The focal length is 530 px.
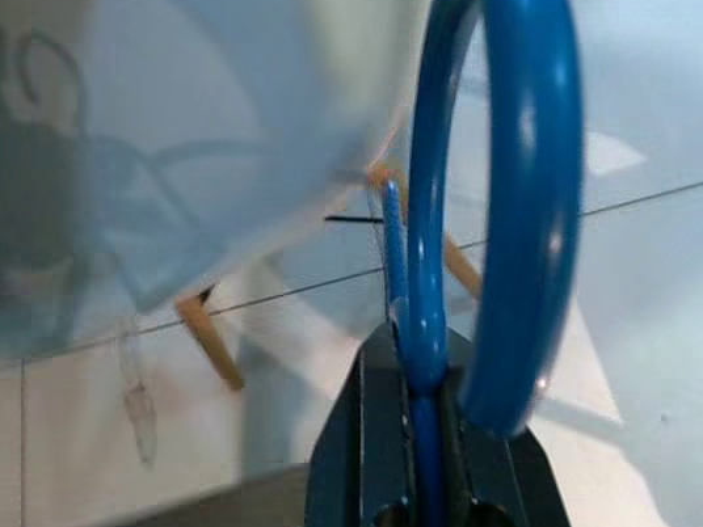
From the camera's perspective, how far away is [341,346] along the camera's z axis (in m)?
0.697

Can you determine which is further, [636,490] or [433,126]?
[636,490]

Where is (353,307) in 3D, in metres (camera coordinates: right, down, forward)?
(0.003, 0.057, 0.706)

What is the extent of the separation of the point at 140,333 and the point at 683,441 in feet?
2.312

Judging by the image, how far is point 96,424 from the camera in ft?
2.542

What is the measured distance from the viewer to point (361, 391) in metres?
0.078

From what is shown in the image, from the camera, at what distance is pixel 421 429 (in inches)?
3.04

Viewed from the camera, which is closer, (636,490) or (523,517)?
(523,517)

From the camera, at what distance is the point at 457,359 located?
83mm

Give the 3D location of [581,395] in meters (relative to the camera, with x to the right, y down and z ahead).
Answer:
(0.263, 0.151, 0.604)

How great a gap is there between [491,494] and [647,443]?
0.617m

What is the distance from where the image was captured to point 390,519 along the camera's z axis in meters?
0.064

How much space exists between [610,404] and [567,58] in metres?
0.632

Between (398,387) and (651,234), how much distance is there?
2.182ft

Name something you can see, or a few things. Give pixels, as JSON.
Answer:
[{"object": "blue hanger", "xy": [506, 156]}]

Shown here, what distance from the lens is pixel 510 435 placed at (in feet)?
0.201

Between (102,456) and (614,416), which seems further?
(102,456)

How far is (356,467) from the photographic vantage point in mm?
69
